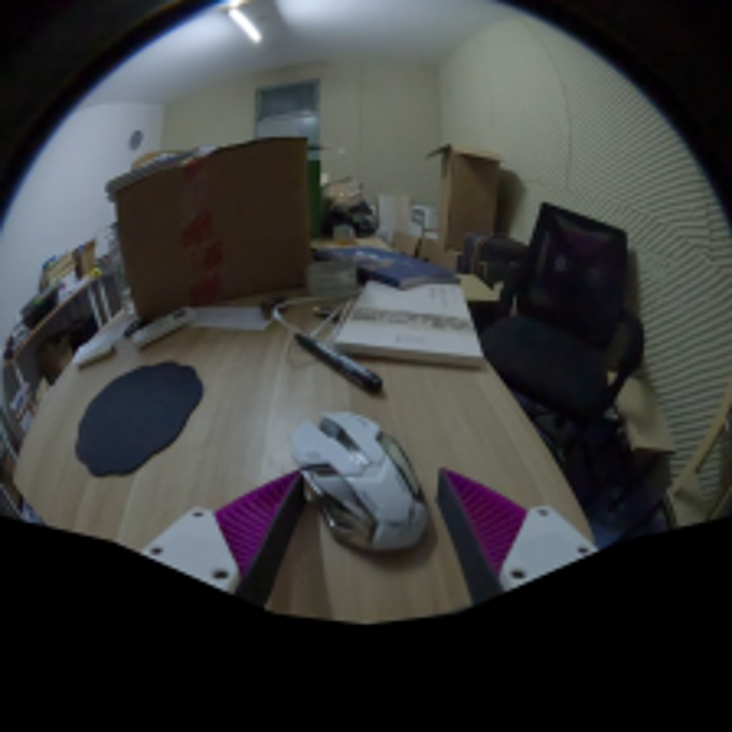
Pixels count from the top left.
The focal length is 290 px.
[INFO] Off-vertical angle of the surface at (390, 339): 87 deg
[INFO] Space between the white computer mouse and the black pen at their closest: 9.4 cm
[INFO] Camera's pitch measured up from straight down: 54 deg
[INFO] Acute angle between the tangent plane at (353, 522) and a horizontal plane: 59 deg
